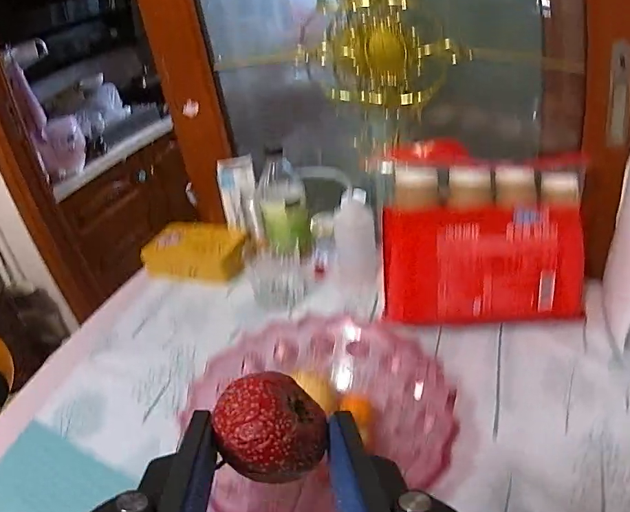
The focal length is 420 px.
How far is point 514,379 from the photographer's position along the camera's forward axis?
45.5 centimetres

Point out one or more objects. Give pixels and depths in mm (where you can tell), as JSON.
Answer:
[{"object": "small orange", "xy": [355, 410]}, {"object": "yellow fruit", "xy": [316, 386]}, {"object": "red fruit", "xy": [269, 427], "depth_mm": 99}]

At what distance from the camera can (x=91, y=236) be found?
141.7cm

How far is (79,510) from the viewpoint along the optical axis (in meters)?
0.353

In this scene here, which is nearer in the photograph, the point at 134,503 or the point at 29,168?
the point at 134,503

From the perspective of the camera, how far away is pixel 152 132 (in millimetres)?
1663

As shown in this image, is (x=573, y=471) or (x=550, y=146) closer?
(x=573, y=471)

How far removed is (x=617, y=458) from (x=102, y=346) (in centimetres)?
72.9

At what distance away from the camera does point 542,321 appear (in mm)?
527

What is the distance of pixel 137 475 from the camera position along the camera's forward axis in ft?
1.303

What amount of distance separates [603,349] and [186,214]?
1794 mm

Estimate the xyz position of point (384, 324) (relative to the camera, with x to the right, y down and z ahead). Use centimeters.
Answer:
(7.8, 7.6, 46.4)

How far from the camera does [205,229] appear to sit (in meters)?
0.754

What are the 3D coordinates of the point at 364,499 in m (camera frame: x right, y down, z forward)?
(0.011, 0.049, 0.075)

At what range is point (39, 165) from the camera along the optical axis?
1.107 meters

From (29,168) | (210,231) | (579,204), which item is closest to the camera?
(579,204)

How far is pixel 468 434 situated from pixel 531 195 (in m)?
0.300

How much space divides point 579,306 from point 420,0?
47.3 cm
